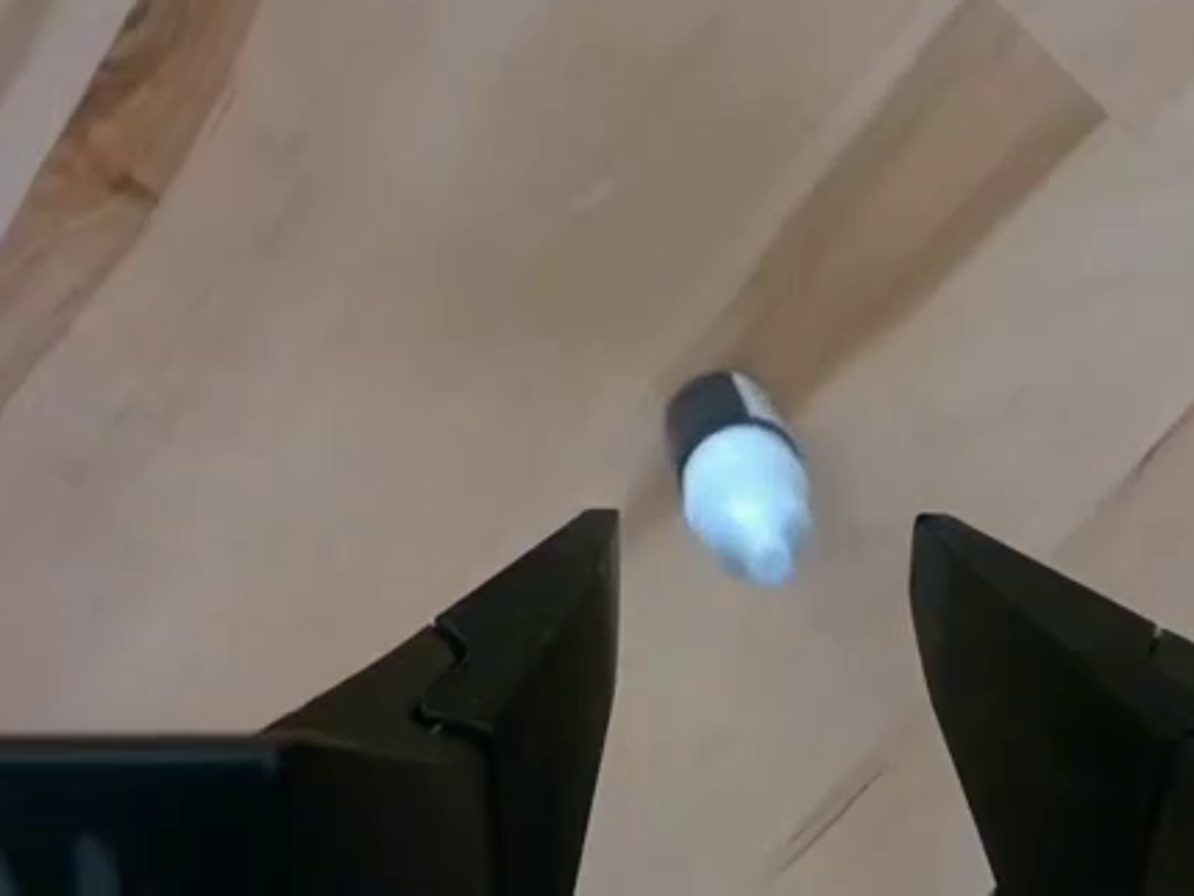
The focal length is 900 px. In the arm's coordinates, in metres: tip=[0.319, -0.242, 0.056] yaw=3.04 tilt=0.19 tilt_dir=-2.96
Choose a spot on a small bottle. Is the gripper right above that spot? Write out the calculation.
Small bottle: pixel (738, 463)
Spot straight below the gripper: (772, 542)
Offset right in the picture ≈ -0.002 m
Offset up in the picture ≈ 0.007 m
Picture right, in the arm's axes = (cos(yaw), sin(yaw)) = (cos(3.04), sin(3.04)) = (-0.995, 0.101)
Picture up, in the arm's axes = (-sin(yaw), cos(yaw)) = (-0.101, -0.995)
Move = offset right · picture right + offset up · picture up = -0.002 · (-0.995, 0.101) + 0.007 · (-0.101, -0.995) = (0.001, -0.007) m
Goal = tip + move = (0.319, -0.242) + (0.001, -0.007) = (0.320, -0.249) m
Distance to move = √(0.001² + (-0.007)²) = 0.007 m
Lined up (within 0.02 m)? 0.007 < 0.02, so yes
